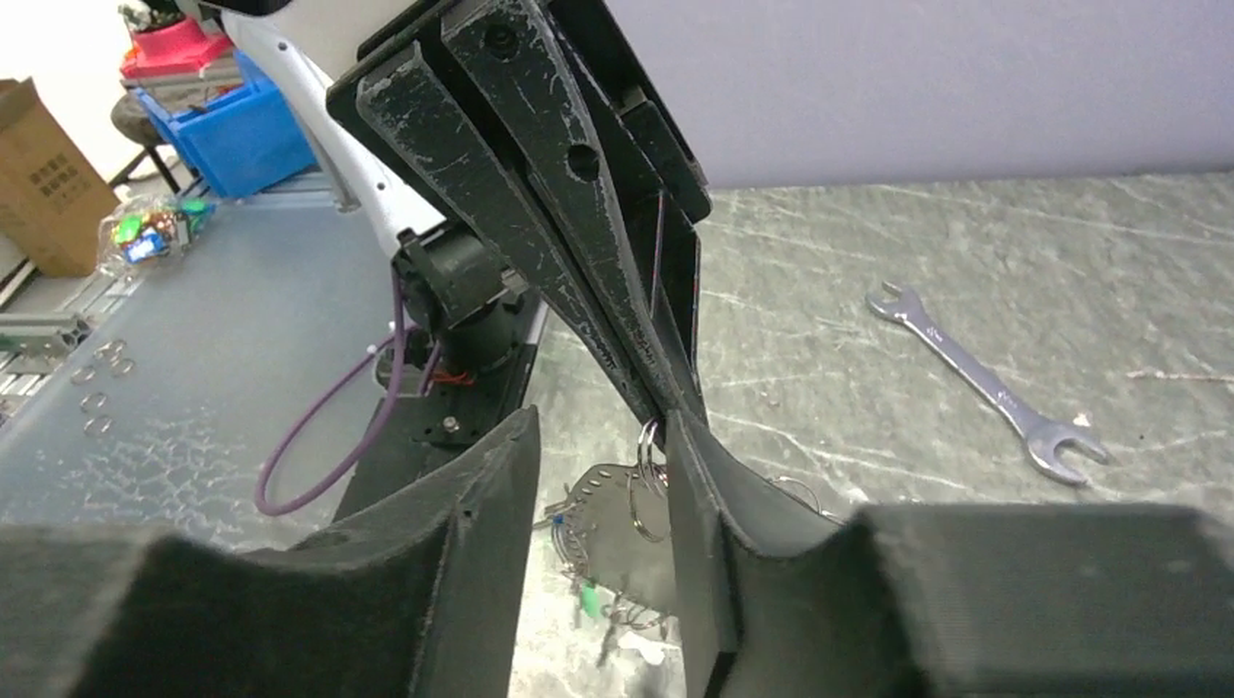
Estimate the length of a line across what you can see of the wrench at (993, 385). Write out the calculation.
Physical size ≈ 20.0 cm
Edge pixels: (883, 282), (1059, 447)
Size in pixels = √((1059 - 883)² + (447 - 282)²) = 241 px
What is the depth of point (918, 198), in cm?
67.2
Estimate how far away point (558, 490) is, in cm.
47.7
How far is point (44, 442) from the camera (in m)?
0.571
